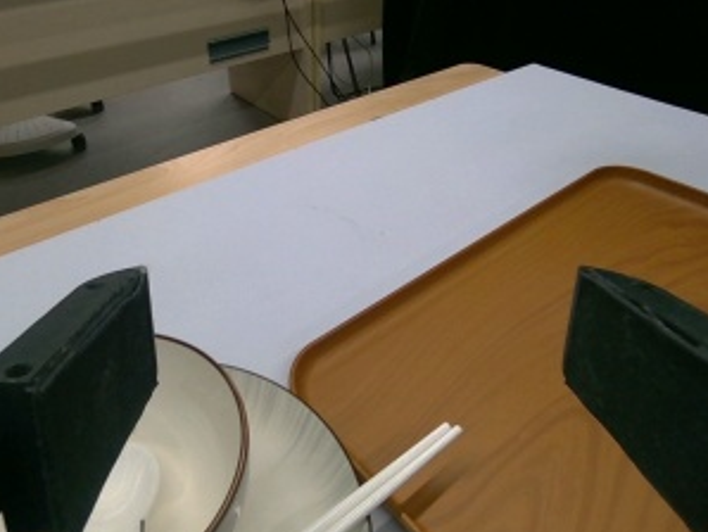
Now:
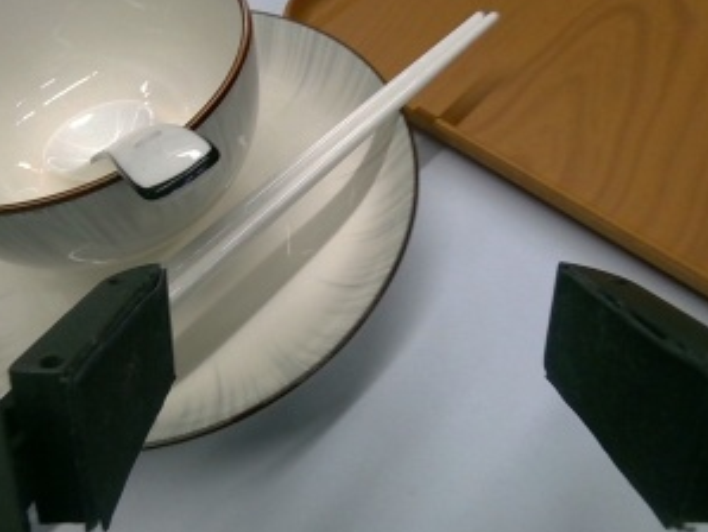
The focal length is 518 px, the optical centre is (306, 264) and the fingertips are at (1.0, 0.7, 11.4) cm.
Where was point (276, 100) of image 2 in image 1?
[266, 461]
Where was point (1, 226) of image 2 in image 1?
out of view
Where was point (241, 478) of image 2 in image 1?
out of view
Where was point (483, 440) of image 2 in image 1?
out of view
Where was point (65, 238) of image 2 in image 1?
out of view
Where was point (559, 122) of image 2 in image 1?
[515, 527]
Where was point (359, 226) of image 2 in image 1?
out of view
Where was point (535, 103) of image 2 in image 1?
[494, 501]
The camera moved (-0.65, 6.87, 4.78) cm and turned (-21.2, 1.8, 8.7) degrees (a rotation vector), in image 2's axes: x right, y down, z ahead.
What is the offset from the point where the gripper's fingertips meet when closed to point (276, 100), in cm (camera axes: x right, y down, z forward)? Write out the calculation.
In image 1: (266, 461)
Lens distortion: small
Corrected for the turn = (266, 461) rotated by (21.2, -1.8, -8.7) degrees = (267, 266)
Disparity in y = 266 - 100 = 166 px
Pixels from centre = 266 - 264 = 2 px
Depth = (focal length * move down - pixels from centre * move ahead) / disparity = (518 * 6.87 - 2 * 4.78) / 166 = (3558.66 - 9.56) / 166 = 3549.1 / 166 = 21.4 cm
Right of the camera = (x - centre x) * depth / focal length = (276 - 306) * 21.4 / 518 = -1.2 cm
Down from the camera = (y - centre y) * depth / focal length = (100 - 264) * 21.4 / 518 = -6.8 cm
From the fingertips = (right, down, depth) - fingertips = (-1.2, -6.8, 21.4) - (1.0, 0.7, 11.4) = (-2.2, -7.5, 10.0) cm
Between the fingers? no
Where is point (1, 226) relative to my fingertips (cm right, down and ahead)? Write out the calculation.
In image 1: out of view, so can't triangulate
Depth ~ 12.3 cm
Right of the camera = (x - centre x) * depth / focal length = (1 - 306) * 12.3 / 518 = -7.2 cm
Down from the camera = (y - centre y) * depth / focal length = (226 - 264) * 12.3 / 518 = -0.9 cm
From the fingertips = (right, down, depth) - fingertips = (-7.2, -0.9, 12.3) - (1.0, 0.7, 11.4) = (-8.2, -1.6, 0.9) cm
Between the fingers? no
